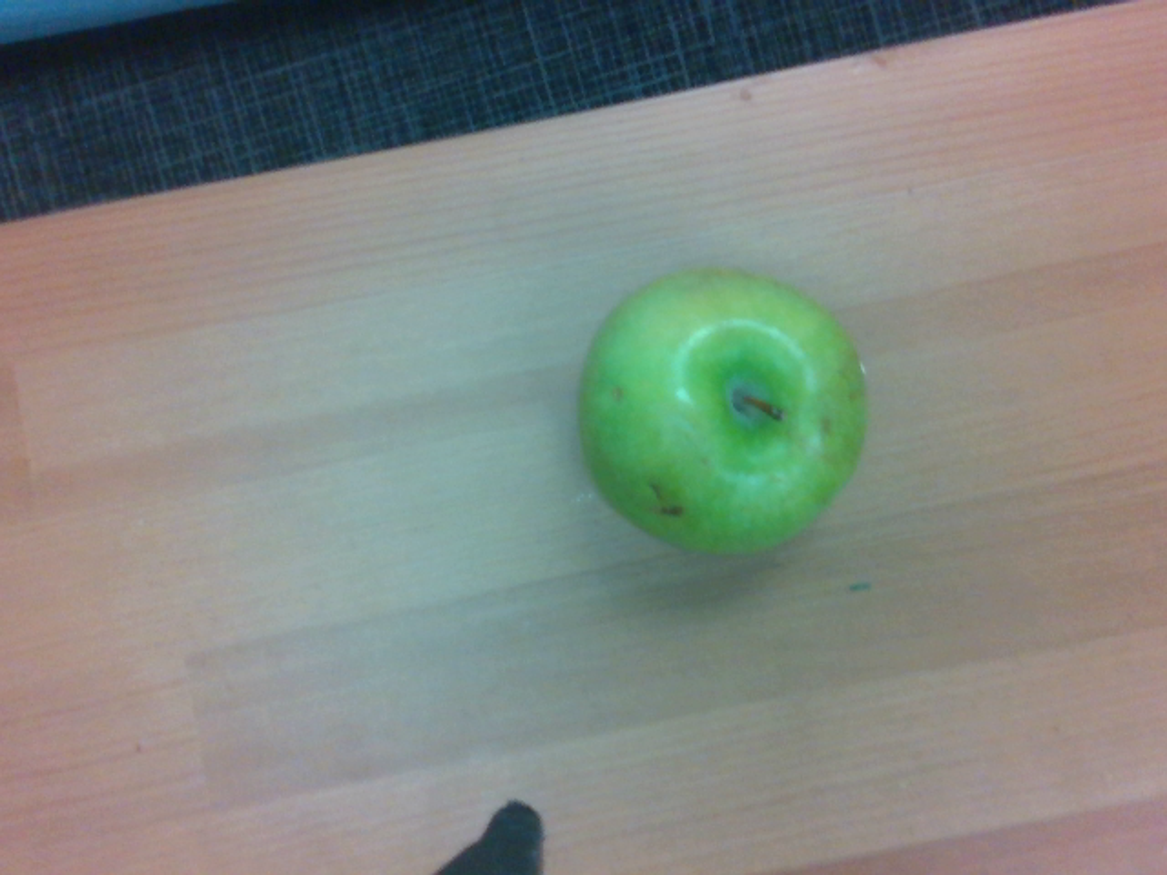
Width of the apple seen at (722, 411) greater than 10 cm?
no

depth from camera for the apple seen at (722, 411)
That's 25.9 cm.

